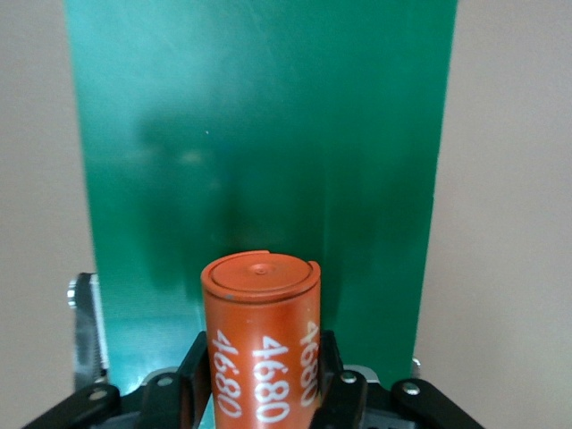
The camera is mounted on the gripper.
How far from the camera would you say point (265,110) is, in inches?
5.5in
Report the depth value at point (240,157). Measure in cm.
14.4cm
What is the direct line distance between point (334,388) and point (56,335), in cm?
20.6cm
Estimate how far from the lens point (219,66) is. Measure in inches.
5.3in
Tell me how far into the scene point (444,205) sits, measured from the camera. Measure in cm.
23.3cm
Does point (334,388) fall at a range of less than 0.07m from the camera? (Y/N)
N
